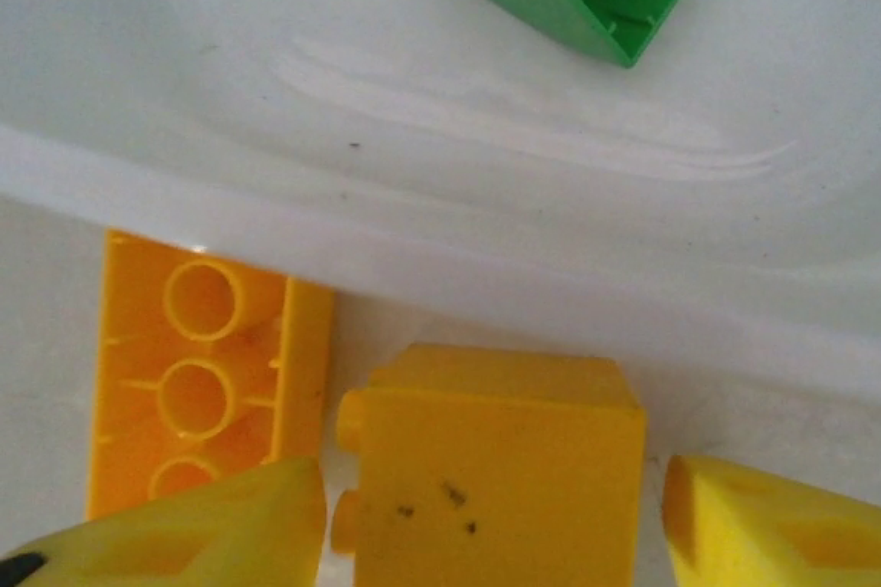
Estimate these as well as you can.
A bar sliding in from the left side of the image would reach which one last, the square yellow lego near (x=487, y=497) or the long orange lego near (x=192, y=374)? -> The square yellow lego.
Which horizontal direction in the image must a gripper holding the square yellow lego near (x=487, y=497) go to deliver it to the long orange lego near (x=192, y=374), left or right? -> Left.
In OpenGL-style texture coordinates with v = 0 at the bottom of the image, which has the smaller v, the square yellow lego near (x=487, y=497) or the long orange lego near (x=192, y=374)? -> The square yellow lego.
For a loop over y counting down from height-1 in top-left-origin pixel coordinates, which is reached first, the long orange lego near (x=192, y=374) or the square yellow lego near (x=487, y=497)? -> The square yellow lego.
